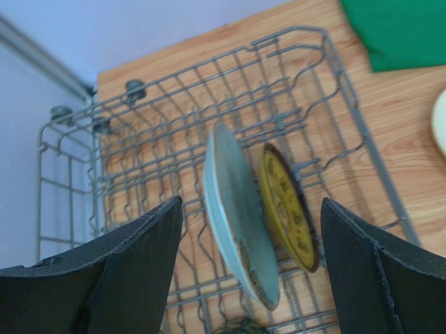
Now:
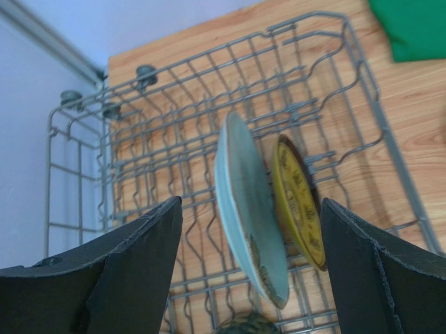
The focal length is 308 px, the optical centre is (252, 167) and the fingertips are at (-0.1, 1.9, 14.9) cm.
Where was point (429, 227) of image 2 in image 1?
[411, 227]
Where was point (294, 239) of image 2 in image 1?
[283, 244]
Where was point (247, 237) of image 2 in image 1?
[237, 242]
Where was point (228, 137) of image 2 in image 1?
[215, 146]
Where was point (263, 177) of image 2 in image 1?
[251, 185]
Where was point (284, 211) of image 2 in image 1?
[272, 217]
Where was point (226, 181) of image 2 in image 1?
[214, 188]
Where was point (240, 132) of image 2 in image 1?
[227, 142]
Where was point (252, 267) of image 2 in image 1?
[242, 271]
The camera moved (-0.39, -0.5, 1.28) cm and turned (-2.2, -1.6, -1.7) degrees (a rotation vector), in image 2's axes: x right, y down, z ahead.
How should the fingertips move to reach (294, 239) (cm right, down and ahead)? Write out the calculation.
Match in image 1: (283, 244)
Lens distortion: small
Corrected for the turn = (283, 244) rotated by (2.2, 1.6, 1.7) degrees = (289, 233)
Disparity in y = 233 − 239 = -6 px, too small to triangulate
Estimated depth ≈ 27.6 cm
Right of the camera = (x − centre x) × depth ÷ focal length = (294 − 252) × 27.6 ÷ 308 = 3.8 cm
Down from the camera = (y − centre y) × depth ÷ focal length = (239 − 167) × 27.6 ÷ 308 = 6.5 cm
Offset = (right, down, depth) − fingertips = (3.8, 6.5, 27.6) − (-0.1, 1.9, 14.9) = (3.9, 4.6, 12.7) cm
Would closing now pinch that exact spot? no
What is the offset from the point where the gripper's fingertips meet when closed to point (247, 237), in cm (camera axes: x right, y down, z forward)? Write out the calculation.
Match in image 1: (237, 242)
Lens distortion: small
Corrected for the turn = (237, 242) rotated by (2.2, 1.6, 1.7) degrees = (244, 229)
Disparity in y = 229 − 237 = -8 px, too small to triangulate
Estimated depth ≈ 22.7 cm
Right of the camera = (x − centre x) × depth ÷ focal length = (247 − 252) × 22.7 ÷ 308 = -0.4 cm
Down from the camera = (y − centre y) × depth ÷ focal length = (237 − 167) × 22.7 ÷ 308 = 5.2 cm
Offset = (right, down, depth) − fingertips = (-0.4, 5.2, 22.7) − (-0.1, 1.9, 14.9) = (-0.3, 3.3, 7.8) cm
Would closing now pinch that exact spot? no
